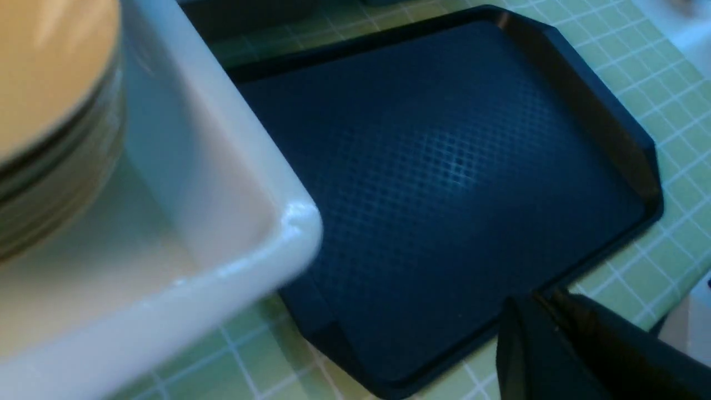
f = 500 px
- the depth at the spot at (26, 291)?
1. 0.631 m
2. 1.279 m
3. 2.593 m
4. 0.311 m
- 4
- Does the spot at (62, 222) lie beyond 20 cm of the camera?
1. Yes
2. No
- 1
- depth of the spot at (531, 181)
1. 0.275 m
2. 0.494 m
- 2
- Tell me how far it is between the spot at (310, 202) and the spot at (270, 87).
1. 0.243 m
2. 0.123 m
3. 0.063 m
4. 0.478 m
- 1
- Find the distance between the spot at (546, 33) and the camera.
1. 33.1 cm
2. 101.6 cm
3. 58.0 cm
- 3
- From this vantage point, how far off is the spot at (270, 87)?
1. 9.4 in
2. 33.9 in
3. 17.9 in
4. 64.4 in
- 3
